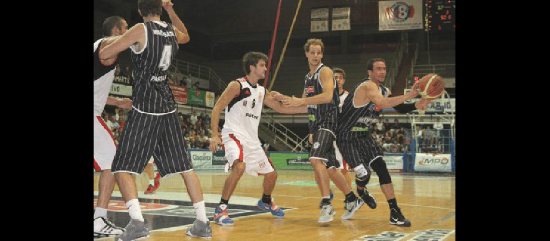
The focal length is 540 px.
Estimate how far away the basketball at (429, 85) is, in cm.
594.5
